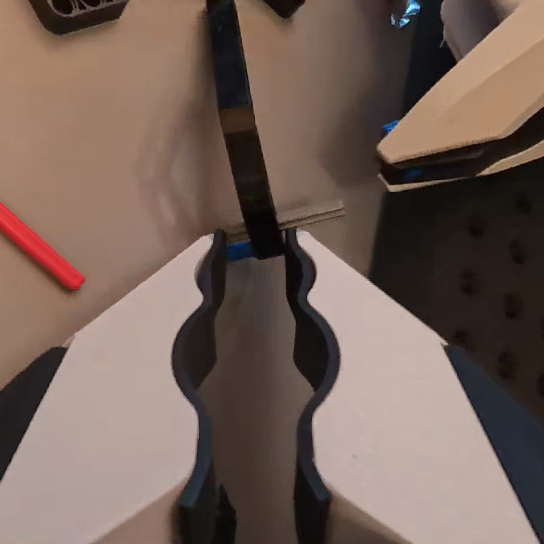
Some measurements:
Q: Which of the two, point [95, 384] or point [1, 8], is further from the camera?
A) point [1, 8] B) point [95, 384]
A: A) point [1, 8]
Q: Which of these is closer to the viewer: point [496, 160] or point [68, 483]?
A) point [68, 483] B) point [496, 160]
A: A) point [68, 483]
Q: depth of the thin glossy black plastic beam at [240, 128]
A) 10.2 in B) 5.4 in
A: B) 5.4 in
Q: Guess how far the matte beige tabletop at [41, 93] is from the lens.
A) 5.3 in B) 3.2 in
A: A) 5.3 in
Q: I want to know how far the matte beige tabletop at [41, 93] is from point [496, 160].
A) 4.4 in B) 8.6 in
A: A) 4.4 in
